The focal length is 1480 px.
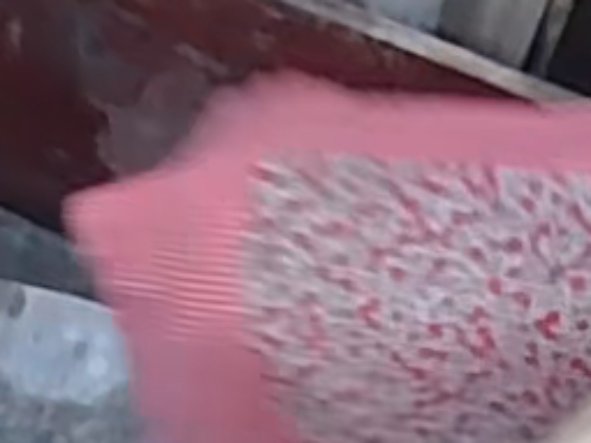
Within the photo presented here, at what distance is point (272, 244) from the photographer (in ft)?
1.57

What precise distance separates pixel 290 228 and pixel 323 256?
0.047 ft

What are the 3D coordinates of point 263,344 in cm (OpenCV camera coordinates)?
(-1.1, 4.0, 48.7)

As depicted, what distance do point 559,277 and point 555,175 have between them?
1.42 inches

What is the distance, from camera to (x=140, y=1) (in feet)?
3.32

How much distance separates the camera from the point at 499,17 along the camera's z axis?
3.242 feet

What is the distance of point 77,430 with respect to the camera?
980 mm

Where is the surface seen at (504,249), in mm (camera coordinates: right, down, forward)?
(64, 8, 456)

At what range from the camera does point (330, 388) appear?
0.48m

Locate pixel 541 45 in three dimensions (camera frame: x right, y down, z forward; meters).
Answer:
(0.165, -0.118, 0.998)

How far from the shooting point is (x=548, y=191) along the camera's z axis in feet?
1.52

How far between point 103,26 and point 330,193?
0.60 metres

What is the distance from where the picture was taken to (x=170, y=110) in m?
1.08

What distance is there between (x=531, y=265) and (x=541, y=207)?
0.065 feet

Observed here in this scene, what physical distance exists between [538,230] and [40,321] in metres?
0.62

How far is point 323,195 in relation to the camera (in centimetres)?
47.9

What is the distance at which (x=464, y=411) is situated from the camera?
474mm
